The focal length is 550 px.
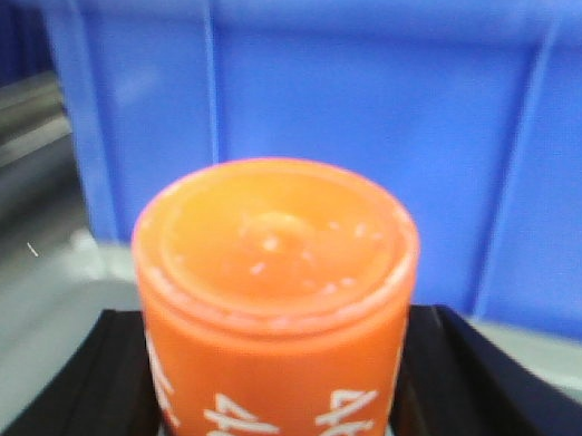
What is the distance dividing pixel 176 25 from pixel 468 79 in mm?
129

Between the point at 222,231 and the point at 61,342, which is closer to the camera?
the point at 222,231

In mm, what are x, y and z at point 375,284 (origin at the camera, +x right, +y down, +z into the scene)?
(11, 9, 74)

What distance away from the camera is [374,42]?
226 millimetres

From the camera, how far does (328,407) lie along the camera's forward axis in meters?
0.08

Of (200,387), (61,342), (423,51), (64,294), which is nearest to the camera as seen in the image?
(200,387)

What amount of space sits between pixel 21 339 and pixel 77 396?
8.25 inches

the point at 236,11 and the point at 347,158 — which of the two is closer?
the point at 236,11

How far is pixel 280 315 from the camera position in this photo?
0.07m

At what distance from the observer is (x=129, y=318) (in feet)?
0.32

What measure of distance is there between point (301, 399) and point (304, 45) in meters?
0.19

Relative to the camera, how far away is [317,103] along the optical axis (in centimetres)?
24.9

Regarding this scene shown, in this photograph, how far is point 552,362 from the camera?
256mm

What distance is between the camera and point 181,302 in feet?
0.23

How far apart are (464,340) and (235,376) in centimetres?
3.9

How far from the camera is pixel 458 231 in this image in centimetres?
26.4

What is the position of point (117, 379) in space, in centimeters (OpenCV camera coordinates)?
(-2.6, 2.4, 8.2)

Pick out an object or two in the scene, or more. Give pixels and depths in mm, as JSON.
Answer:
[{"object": "blue bin", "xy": [358, 113], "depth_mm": 247}]
